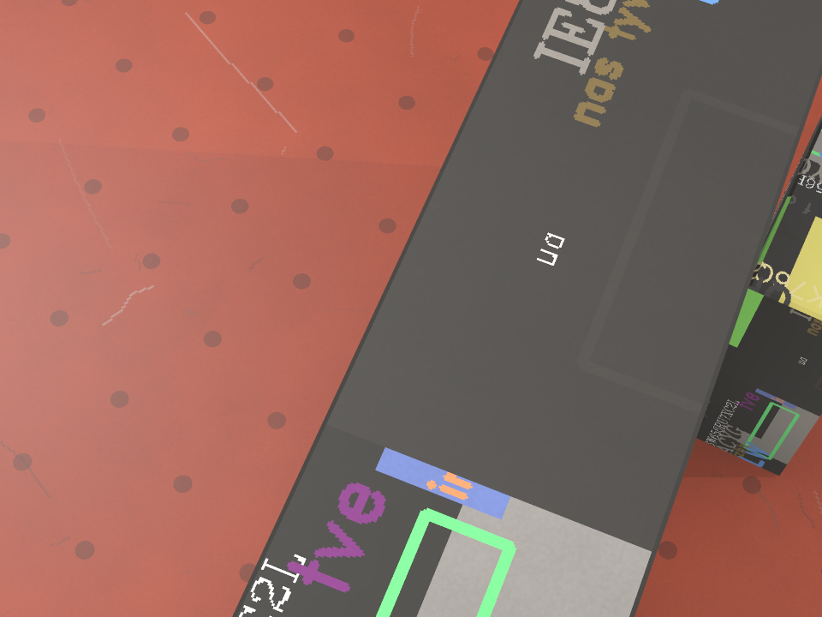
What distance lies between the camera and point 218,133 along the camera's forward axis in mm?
464

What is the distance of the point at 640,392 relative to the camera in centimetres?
25.8

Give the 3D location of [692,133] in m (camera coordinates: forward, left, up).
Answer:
(0.280, -0.049, 0.030)

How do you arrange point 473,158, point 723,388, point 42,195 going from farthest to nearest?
point 42,195 > point 723,388 > point 473,158

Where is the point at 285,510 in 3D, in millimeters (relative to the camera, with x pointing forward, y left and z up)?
(246, 19, -31)

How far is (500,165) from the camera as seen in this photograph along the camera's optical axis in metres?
0.276

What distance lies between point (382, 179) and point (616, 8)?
0.174 m

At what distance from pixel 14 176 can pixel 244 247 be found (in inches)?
2.72

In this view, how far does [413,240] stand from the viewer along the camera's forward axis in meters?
0.268

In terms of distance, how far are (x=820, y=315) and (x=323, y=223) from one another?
154 millimetres

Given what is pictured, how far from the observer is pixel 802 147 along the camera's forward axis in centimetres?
47.0

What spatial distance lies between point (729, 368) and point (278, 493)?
119 mm

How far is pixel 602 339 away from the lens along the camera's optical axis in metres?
0.262

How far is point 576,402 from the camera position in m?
0.256

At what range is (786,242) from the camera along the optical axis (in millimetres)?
360

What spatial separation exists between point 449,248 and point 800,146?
0.232 metres

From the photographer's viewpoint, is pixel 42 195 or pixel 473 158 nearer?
pixel 473 158

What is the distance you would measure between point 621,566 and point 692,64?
3.72 inches

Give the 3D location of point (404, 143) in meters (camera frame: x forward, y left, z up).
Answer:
(0.465, 0.002, 0.048)

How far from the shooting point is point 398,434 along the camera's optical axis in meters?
0.252

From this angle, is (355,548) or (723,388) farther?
(723,388)

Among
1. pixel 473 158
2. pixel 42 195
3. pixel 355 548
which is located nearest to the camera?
pixel 355 548
